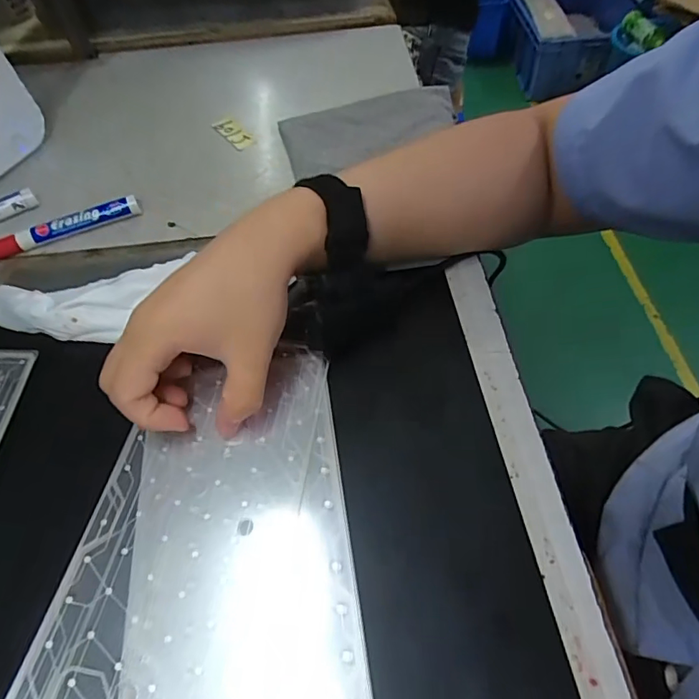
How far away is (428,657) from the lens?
242mm

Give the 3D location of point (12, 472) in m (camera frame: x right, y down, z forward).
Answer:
(-0.223, 0.080, 0.326)

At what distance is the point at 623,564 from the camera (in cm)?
43.1

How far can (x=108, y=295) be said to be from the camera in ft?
1.12

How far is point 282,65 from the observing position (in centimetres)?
57.4

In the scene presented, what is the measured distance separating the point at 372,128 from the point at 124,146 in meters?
0.26

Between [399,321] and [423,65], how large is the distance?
988mm

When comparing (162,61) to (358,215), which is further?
(162,61)

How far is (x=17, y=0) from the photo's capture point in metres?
0.64

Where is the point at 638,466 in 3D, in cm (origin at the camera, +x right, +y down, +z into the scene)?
(25.9, 10.3, 46.1)

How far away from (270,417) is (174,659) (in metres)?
0.13

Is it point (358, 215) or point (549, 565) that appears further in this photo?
point (358, 215)

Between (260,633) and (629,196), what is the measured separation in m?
0.31

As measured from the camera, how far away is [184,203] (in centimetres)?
42.9

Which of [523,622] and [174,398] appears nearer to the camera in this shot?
[523,622]

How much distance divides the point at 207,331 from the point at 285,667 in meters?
0.16

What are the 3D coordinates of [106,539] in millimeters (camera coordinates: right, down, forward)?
(-131, 101, 269)

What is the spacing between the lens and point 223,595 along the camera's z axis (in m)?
0.25

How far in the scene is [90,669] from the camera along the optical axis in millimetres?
238

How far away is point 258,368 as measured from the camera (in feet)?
0.91

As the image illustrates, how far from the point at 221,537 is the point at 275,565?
0.03 m

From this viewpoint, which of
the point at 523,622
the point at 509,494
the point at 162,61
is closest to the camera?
the point at 523,622

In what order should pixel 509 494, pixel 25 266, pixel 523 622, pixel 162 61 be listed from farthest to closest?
pixel 162 61
pixel 25 266
pixel 509 494
pixel 523 622
